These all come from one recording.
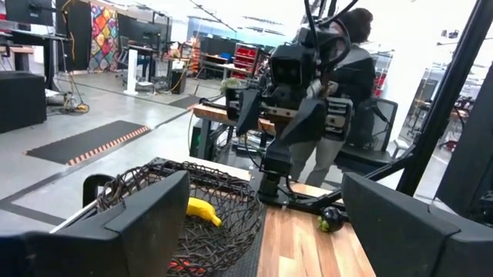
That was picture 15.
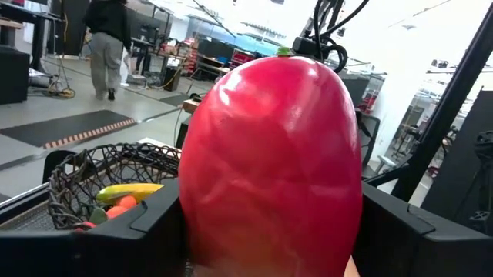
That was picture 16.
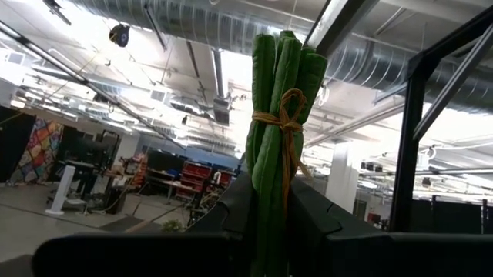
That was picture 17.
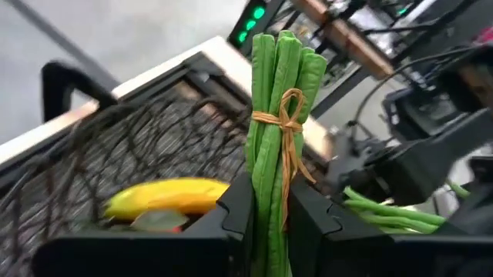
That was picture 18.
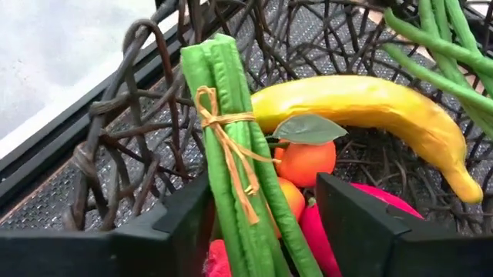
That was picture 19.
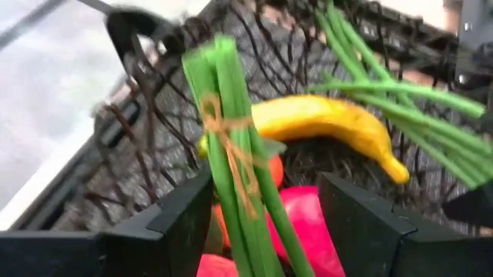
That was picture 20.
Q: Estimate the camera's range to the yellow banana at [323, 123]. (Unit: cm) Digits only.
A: 21
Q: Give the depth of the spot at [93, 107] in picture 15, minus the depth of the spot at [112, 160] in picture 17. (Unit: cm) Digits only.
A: -149
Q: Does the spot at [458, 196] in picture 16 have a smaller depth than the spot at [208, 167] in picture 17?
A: Yes.
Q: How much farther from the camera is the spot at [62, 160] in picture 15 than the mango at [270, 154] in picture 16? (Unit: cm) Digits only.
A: 225
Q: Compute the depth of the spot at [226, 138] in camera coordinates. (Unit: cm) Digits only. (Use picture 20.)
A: 9
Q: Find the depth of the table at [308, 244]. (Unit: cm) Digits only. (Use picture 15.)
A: 59
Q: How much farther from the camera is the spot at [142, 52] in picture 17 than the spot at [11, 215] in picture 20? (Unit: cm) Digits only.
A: 381
